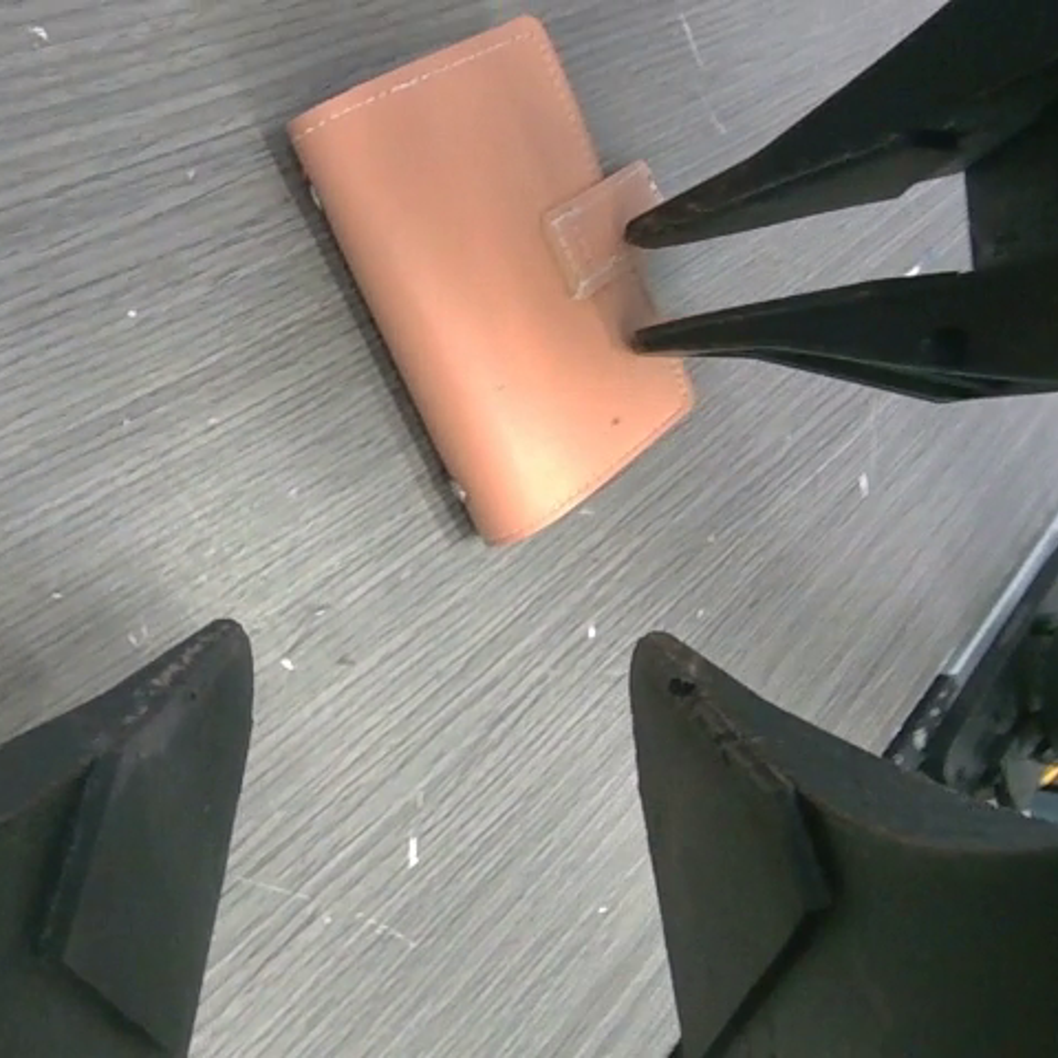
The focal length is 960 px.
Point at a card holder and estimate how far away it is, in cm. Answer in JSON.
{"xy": [477, 210], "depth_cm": 20.9}
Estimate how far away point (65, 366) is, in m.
0.177
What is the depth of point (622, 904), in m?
0.270
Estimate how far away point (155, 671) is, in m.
0.120
